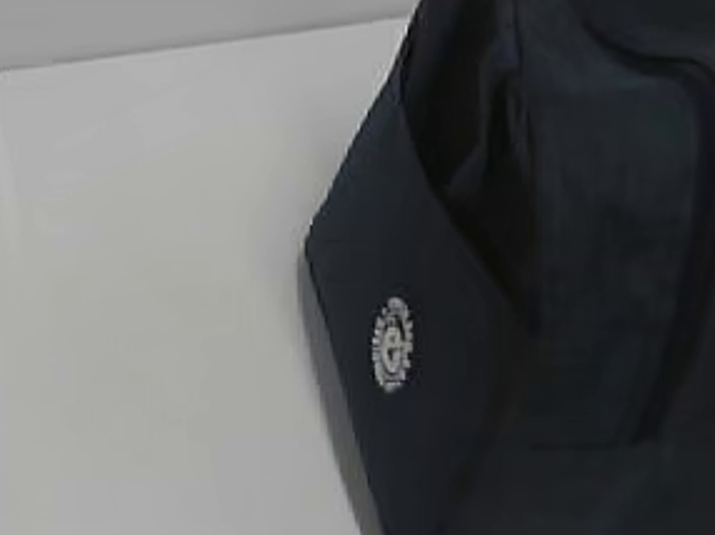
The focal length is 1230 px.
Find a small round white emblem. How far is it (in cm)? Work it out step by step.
Location: (393, 331)
Endpoints: (393, 298), (393, 391)
Apparent span = 391 − 298 = 93 px
Physical span ≈ 3.0 cm
Distance from the camera = focal length × physical span ÷ apparent span = 1230 × 3.0 ÷ 93 = 39.7 cm
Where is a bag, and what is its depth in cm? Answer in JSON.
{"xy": [616, 176], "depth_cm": 31.7}
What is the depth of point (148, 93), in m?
0.61
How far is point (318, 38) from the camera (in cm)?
65.3
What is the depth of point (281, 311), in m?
0.50
